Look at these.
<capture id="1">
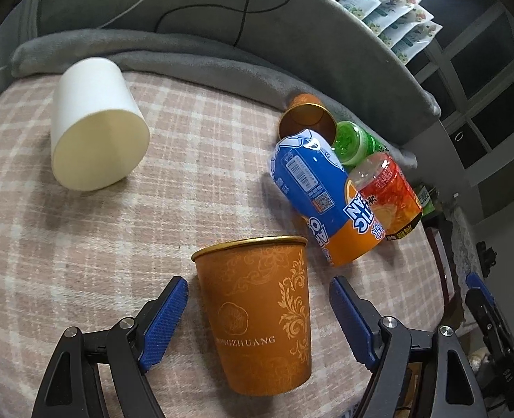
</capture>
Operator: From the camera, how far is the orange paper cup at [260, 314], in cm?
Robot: about 9.1cm
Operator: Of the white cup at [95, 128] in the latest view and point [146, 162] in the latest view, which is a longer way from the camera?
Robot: point [146, 162] in the latest view
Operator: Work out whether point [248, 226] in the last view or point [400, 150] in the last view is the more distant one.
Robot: point [400, 150] in the last view
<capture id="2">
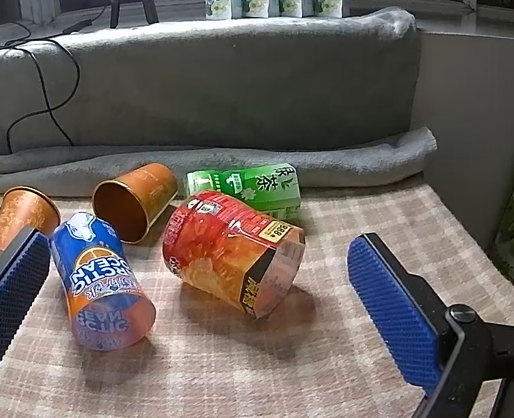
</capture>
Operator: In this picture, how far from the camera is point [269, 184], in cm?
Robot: about 37.4cm
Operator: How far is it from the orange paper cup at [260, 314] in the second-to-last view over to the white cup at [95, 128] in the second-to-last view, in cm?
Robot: about 13.3cm
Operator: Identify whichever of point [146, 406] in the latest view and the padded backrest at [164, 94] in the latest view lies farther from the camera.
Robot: the padded backrest at [164, 94] in the latest view
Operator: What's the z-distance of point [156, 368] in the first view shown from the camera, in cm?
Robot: about 9.8cm
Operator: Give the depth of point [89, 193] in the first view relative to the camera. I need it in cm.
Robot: about 12.9cm
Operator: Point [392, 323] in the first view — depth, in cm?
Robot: about 6.7cm
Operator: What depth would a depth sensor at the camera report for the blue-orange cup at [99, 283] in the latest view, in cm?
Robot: about 24.0cm
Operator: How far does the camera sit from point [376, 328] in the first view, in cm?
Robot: about 6.7cm
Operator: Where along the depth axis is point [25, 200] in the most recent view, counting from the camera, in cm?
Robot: about 32.2cm
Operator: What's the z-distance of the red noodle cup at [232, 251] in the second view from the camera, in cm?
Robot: about 26.7cm
